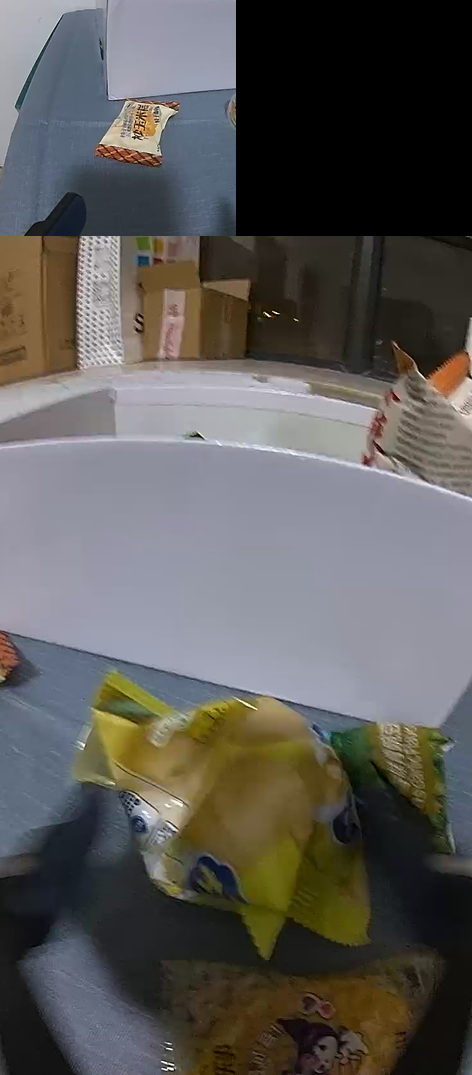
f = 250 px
(1) distance the blue cloth-covered table seen at (155, 227) and the orange-ended snack packet seen at (137, 132)
Roughly is fine. Say it as you would aloud.
Solution: Eighty-three millimetres
(2) How far away does the white box seen at (213, 46) sit from the point where this was shot? Roughly is fine. Say it as you would aloud.
Solution: Two hundred forty-one millimetres
(3) From this vantage point, how far off is the blue cloth-covered table seen at (155, 227)? Roughly is fine. Say it as you would aloud.
Solution: One hundred eighty millimetres
(4) Tell me which of point (143, 86) and the orange-ended snack packet seen at (137, 132) sits nearer to the lens.
Solution: The orange-ended snack packet seen at (137, 132)
(5) Which one is closer to the lens, point (76, 201) or point (30, 142), in this image?
Solution: Point (76, 201)
(6) depth from camera for point (33, 133)
Roughly is fine. Say it as you would aloud.
Solution: Two hundred fifty millimetres
(7) In the actual world, the white box seen at (213, 46) is how far from point (184, 53)? Roughly is fine. Say it as you would aloud.
Solution: Thirty-two millimetres
